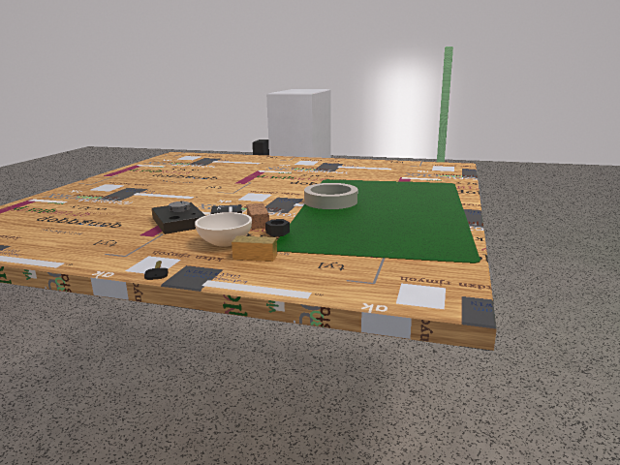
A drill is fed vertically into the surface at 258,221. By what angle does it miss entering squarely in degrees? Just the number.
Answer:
90
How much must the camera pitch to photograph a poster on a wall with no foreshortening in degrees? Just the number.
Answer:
20
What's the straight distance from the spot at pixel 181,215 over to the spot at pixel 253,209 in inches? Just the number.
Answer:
5
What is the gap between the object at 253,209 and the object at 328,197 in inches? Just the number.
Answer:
4
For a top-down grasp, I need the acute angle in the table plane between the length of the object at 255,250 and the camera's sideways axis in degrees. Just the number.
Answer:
10
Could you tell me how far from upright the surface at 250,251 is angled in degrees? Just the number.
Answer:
0
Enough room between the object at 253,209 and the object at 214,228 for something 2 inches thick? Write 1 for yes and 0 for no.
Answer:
0
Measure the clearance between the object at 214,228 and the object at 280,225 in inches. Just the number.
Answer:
1
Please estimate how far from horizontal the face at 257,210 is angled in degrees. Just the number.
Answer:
2
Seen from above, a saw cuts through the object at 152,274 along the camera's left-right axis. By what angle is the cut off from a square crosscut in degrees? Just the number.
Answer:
11
